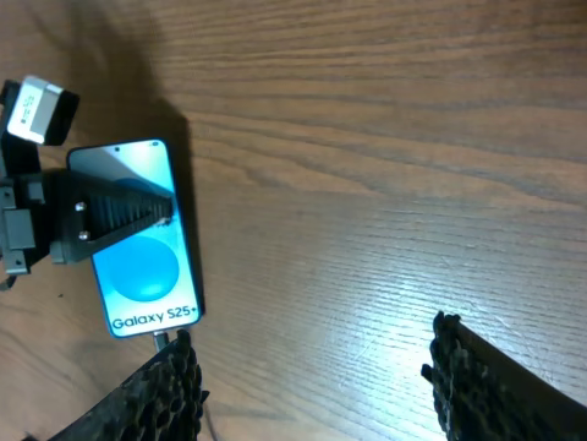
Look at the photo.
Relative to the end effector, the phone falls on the left.
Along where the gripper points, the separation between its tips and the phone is 20 centimeters.
